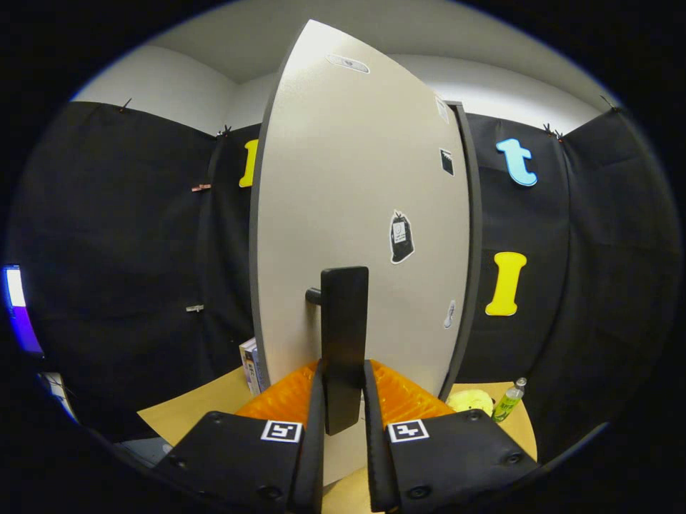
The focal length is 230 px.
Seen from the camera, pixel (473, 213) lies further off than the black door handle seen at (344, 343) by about 21 centimetres.
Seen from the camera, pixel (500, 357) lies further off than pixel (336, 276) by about 63 centimetres.
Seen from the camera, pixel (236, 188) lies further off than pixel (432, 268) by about 73 centimetres.
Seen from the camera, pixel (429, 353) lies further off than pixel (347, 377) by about 15 centimetres.
